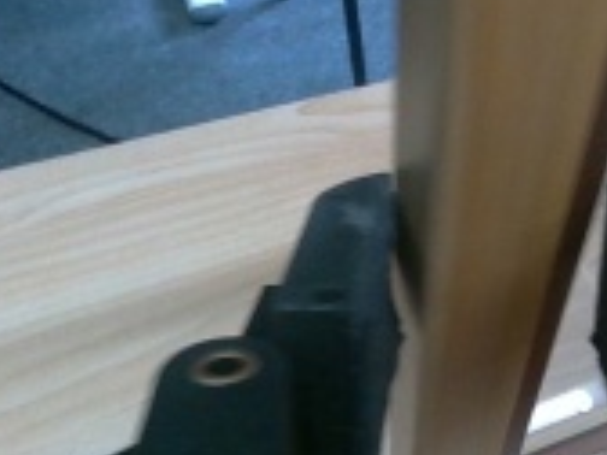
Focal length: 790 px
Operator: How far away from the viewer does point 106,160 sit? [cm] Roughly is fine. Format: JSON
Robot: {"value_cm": 38}
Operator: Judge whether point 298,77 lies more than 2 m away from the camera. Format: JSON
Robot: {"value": false}
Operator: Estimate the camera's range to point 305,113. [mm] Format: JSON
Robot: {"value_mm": 394}
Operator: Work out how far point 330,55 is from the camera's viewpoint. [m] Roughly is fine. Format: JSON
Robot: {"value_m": 1.40}
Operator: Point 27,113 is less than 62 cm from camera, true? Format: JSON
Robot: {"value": false}
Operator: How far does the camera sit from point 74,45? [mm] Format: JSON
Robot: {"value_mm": 1477}
